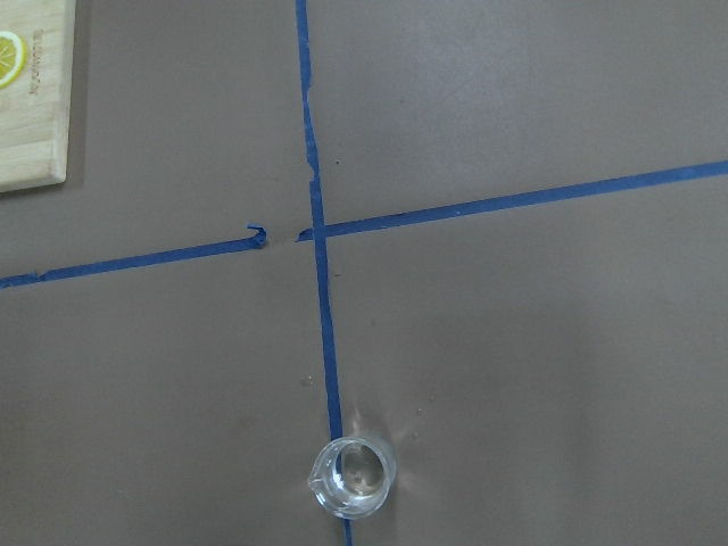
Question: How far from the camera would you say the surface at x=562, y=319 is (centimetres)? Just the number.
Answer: 38.4

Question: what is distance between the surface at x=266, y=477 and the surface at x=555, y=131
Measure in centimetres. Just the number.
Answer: 34.9

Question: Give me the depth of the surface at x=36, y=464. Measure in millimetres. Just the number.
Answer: 440

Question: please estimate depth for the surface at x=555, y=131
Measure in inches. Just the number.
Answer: 16.2

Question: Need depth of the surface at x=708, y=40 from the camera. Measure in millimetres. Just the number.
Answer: 402

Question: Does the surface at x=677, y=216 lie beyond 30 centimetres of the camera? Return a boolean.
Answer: true

